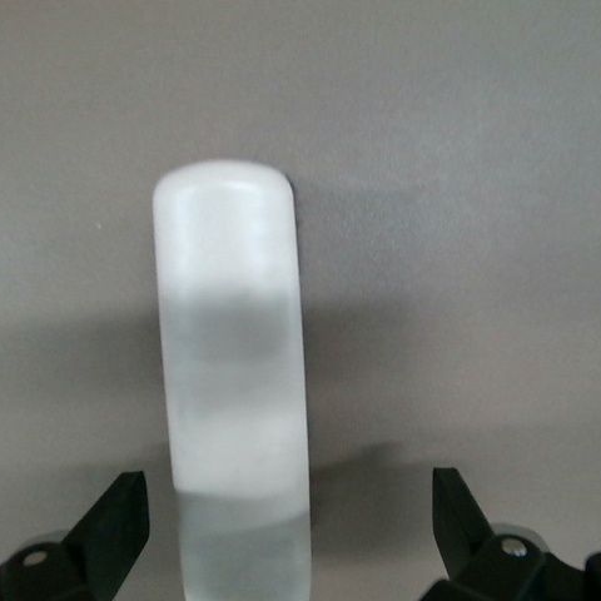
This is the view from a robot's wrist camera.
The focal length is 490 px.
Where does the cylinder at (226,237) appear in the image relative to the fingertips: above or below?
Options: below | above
above
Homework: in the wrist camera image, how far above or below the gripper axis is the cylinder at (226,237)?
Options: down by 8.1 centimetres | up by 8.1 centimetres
up by 8.1 centimetres
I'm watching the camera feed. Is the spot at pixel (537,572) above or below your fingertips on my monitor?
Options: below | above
below
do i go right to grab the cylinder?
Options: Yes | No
No
